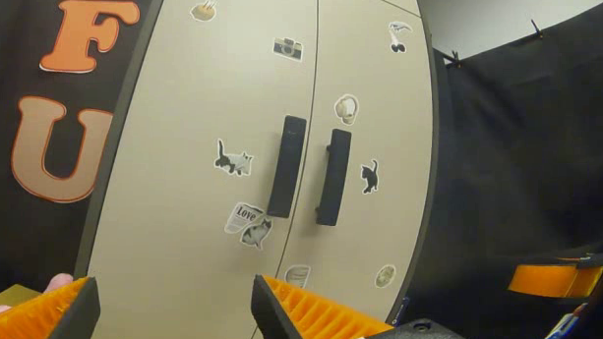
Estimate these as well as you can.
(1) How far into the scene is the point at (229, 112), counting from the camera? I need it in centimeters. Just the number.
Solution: 39.4
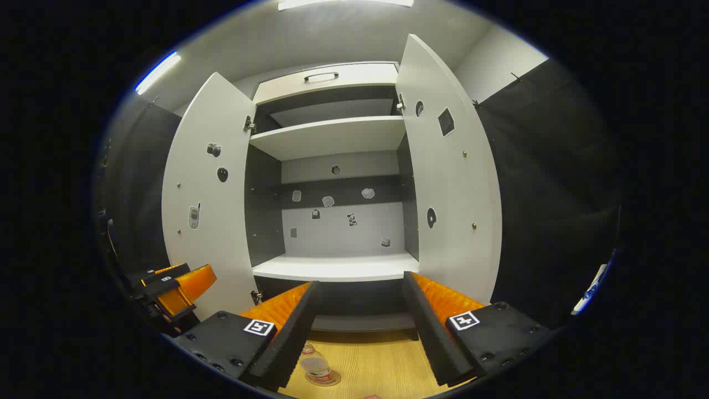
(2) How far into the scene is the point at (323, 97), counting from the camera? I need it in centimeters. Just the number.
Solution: 52.3
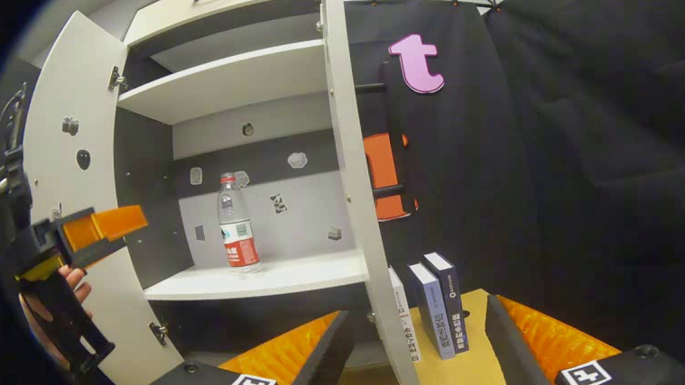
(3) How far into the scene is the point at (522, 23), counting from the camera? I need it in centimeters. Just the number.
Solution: 78.6
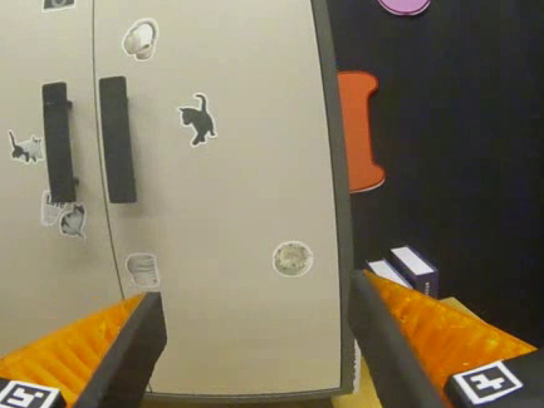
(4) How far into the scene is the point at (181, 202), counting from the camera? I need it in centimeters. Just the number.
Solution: 41.6
